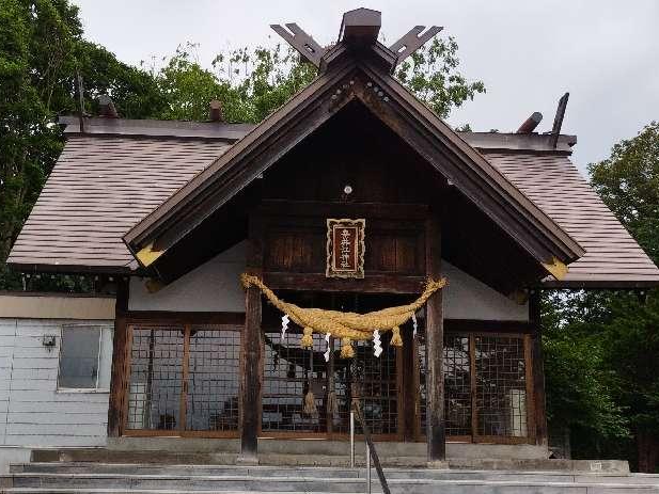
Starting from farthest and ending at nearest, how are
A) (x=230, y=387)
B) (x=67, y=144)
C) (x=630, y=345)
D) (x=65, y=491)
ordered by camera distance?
(x=630, y=345) > (x=67, y=144) > (x=230, y=387) > (x=65, y=491)

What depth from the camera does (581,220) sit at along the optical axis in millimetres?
12755

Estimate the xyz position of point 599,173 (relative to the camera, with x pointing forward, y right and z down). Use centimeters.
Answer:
(3712, 1349, -368)

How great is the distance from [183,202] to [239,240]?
8.68ft

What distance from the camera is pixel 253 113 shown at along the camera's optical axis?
27.7 metres

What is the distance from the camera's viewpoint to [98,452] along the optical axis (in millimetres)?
9408

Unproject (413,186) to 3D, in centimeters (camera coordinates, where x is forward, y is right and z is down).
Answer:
(1019, 116, -83)

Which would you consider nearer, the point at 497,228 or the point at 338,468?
the point at 338,468

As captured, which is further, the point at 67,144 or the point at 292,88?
the point at 292,88

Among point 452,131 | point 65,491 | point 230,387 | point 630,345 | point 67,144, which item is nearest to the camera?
point 65,491

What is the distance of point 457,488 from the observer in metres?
7.52

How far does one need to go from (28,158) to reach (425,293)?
67.1 ft

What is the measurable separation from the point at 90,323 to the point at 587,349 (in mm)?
16786

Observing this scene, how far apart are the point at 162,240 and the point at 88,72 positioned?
22.1 metres

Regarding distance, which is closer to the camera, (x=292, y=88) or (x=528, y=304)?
(x=528, y=304)

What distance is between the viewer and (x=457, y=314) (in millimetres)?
11413

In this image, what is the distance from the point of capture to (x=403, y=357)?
1141 cm

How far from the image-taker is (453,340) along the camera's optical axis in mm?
11452

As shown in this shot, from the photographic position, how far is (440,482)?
296 inches

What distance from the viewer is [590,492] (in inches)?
294

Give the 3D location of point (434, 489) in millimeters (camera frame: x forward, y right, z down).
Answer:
(7488, 1054, 2441)

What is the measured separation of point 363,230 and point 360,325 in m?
1.25

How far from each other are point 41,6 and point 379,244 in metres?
21.4
